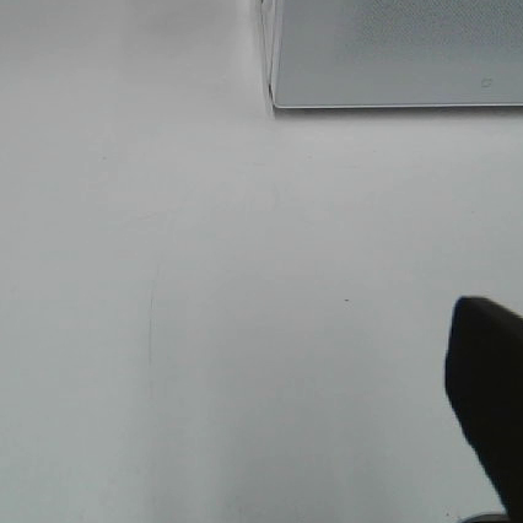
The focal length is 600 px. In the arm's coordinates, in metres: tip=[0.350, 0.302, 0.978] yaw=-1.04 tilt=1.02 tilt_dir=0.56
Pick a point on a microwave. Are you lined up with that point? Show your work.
Microwave: pixel (365, 30)
Where the gripper would land if lowered vertically: below the image
Gap right in the image: about 0.112 m
Gap up in the image: about 0.349 m
Image right, in the arm's axes = (cos(yaw), sin(yaw)) = (cos(-1.04), sin(-1.04)) = (0.506, -0.862)
Image up, in the arm's axes = (-sin(yaw), cos(yaw)) = (0.862, 0.506)
Move = gap right * image right + gap up * image up = 0.112 * (0.506, -0.862) + 0.349 * (0.862, 0.506) = (0.358, 0.080) m
Target = tip + move = (0.350, 0.302) + (0.358, 0.080) = (0.708, 0.382) m
Distance to move = sqrt(0.358^2 + 0.080^2) = 0.367 m
Lined up (within 0.02 m)? 0.367 >= 0.02, so no
